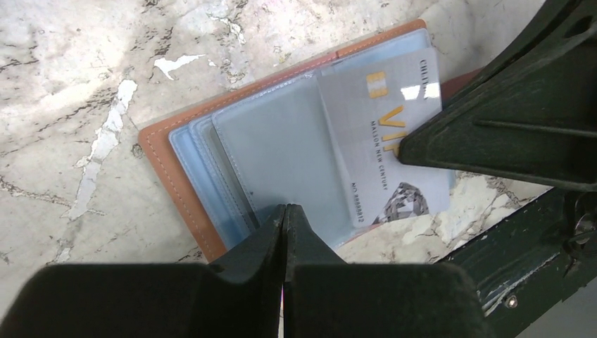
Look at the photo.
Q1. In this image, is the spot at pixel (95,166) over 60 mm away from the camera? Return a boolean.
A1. True

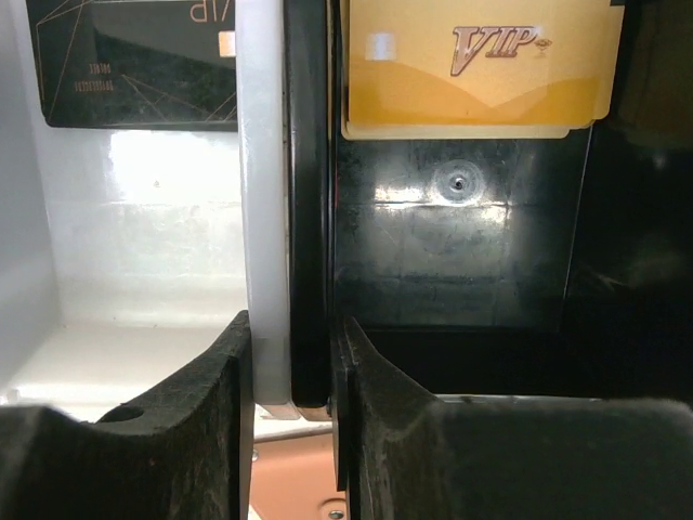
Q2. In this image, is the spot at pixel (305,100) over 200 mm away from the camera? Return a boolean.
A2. False

